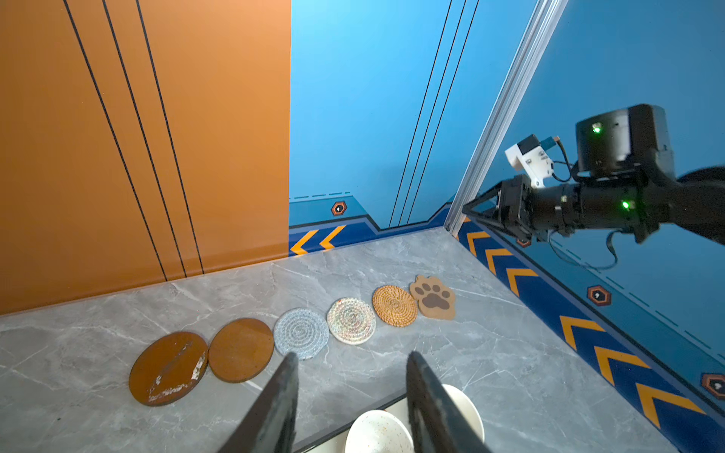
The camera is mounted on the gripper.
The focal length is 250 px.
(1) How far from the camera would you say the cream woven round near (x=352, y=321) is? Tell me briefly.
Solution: Approximately 54.5 cm.
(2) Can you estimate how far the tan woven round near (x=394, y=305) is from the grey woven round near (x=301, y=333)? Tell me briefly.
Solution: Around 21.8 cm.
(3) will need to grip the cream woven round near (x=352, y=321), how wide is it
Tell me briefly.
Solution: Just about 10.4 cm.
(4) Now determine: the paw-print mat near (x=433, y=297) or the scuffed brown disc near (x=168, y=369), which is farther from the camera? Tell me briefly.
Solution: The paw-print mat lies farther out.
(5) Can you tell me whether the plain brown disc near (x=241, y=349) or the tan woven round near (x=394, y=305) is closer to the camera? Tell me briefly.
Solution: That's the plain brown disc.
